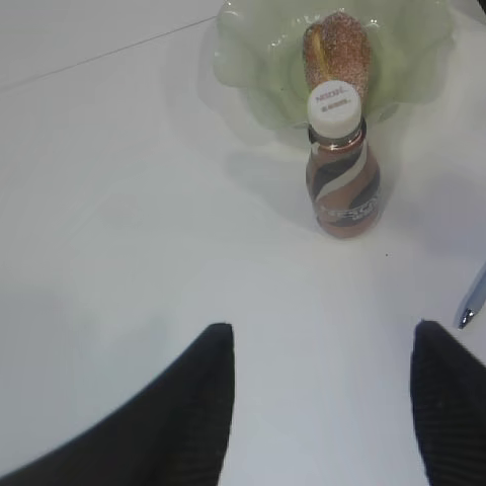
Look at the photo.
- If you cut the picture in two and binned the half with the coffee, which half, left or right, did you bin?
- Right
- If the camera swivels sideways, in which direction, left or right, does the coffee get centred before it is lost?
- Right
